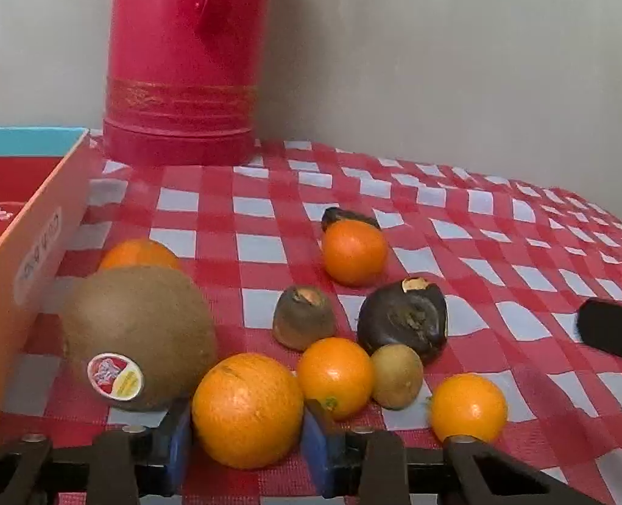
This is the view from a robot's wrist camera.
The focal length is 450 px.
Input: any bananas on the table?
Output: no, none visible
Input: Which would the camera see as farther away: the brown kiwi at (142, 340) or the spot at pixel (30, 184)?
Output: spot at pixel (30, 184)
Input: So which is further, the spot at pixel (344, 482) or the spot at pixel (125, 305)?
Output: spot at pixel (125, 305)
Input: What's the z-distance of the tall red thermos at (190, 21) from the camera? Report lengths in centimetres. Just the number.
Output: 31.8
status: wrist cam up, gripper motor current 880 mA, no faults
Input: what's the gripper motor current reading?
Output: 880 mA
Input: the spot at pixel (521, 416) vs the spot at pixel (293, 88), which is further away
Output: spot at pixel (293, 88)
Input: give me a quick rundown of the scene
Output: A table with a red and white checkered cloth has several orange fruits, some brown fuzzy ones and a dark purple-brown one on it. A tall red container stands at the back by a plain wall, with part of an open box at the left edge. Dark gripper fingers show at the bottom.
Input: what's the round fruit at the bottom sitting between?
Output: the gripper's fingers
